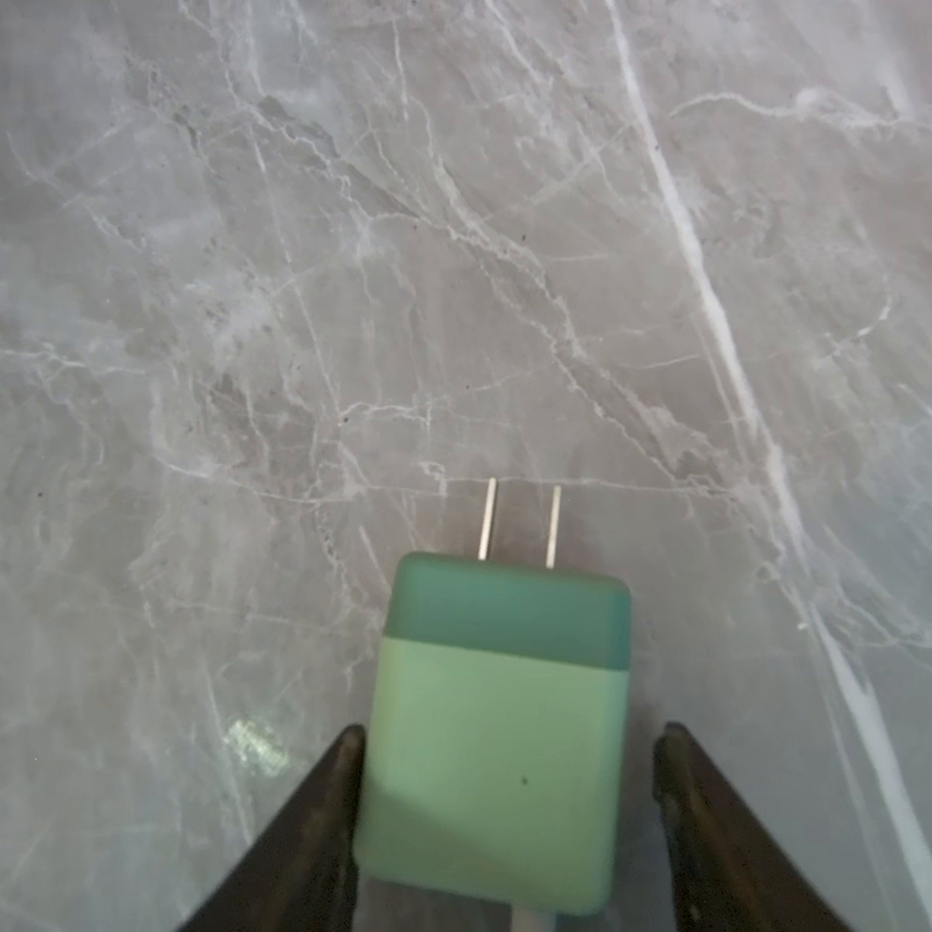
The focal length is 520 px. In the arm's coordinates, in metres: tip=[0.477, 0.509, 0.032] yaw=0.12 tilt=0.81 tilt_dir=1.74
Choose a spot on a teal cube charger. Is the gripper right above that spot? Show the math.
Teal cube charger: at (502, 681)
Where the gripper would land: (517, 753)
Gap right in the picture: about -0.002 m
Gap up in the picture: about 0.012 m
Picture right, in the arm's axes = (cos(yaw), sin(yaw)) = (cos(0.12), sin(0.12)) = (0.993, 0.120)
Picture up, in the arm's axes = (-sin(yaw), cos(yaw)) = (-0.120, 0.993)
Move = gap right * picture right + gap up * picture up = -0.002 * (0.993, 0.120) + 0.012 * (-0.120, 0.993) = (-0.003, 0.012) m
Target = tip + move = (0.477, 0.509) + (-0.003, 0.012) = (0.474, 0.521) m
Length of the move = sqrt((-0.003)^2 + 0.012^2) = 0.012 m
Lined up (within 0.02 m)? 0.012 < 0.02, so yes
